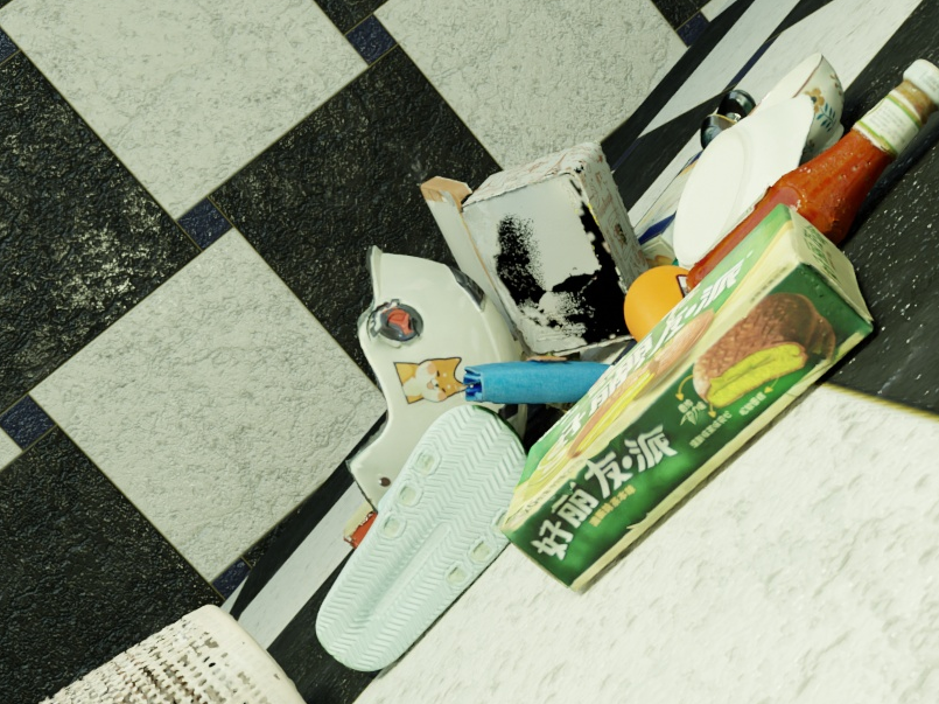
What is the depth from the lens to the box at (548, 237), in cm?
105.8
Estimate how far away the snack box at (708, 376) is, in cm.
63.3
